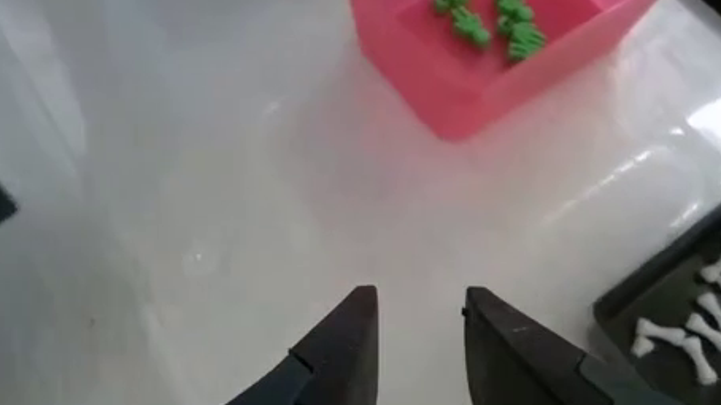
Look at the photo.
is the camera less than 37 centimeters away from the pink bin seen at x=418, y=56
Yes
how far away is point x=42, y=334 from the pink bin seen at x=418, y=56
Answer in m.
Approximately 0.253 meters
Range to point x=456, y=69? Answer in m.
Approximately 0.352 meters
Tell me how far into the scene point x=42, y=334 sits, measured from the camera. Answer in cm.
Approximately 28.0 centimeters
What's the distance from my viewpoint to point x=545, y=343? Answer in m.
Approximately 0.077 meters
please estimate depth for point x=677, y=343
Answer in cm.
Approximately 26.9 centimeters
